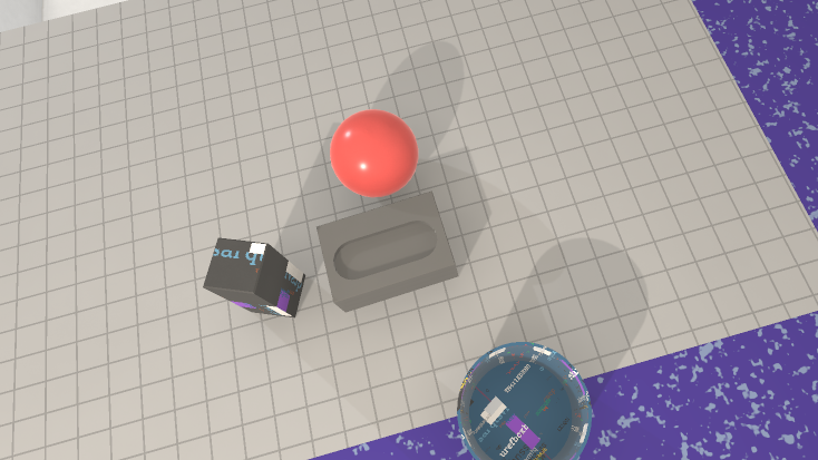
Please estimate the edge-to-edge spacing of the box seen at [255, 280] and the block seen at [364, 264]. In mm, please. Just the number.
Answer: 19
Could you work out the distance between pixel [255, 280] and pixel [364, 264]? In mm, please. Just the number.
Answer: 67
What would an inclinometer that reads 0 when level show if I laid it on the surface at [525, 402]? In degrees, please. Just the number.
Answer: 0
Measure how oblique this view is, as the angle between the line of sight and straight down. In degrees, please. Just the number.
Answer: 21
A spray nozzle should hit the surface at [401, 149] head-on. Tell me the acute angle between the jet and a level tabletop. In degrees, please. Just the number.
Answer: 38
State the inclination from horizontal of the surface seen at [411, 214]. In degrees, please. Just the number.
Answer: 1
